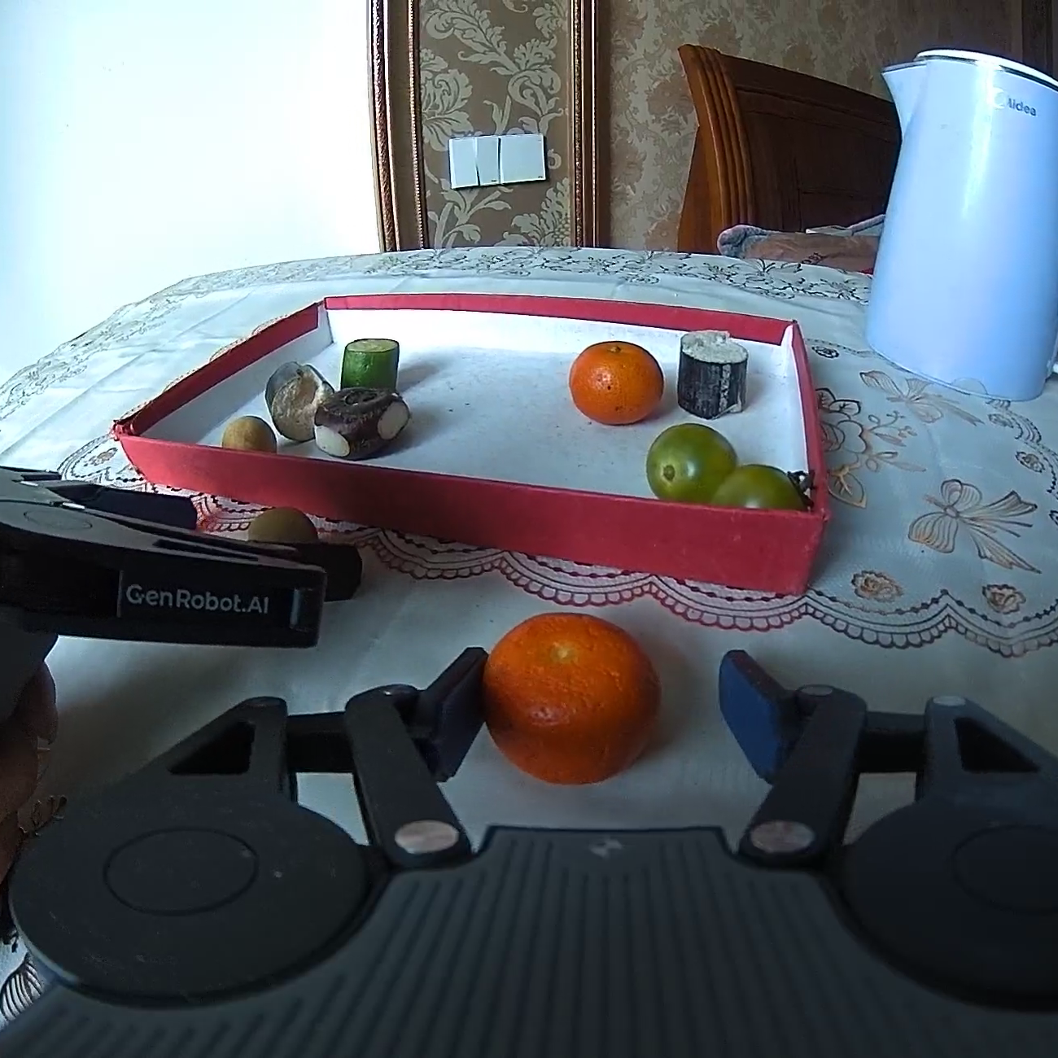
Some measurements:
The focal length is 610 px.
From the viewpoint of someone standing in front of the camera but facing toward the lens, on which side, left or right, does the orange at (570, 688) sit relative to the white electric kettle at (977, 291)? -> right
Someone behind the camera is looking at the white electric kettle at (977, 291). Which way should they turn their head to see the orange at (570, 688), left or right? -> left
